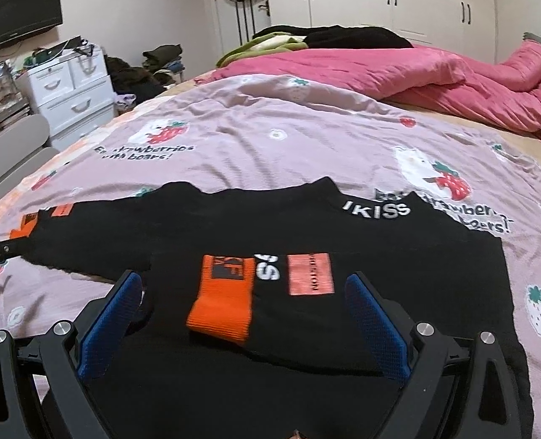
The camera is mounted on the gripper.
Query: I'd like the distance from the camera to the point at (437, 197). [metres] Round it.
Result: Approximately 0.33 metres.
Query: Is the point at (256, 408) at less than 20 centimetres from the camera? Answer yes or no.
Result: Yes.
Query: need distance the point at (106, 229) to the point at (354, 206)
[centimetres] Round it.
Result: Approximately 32 centimetres.
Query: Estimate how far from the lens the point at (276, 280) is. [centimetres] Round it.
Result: Approximately 23 centimetres.
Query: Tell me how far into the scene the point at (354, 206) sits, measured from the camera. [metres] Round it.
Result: Approximately 0.32 metres.
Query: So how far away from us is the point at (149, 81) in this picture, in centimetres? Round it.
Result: Approximately 146 centimetres.
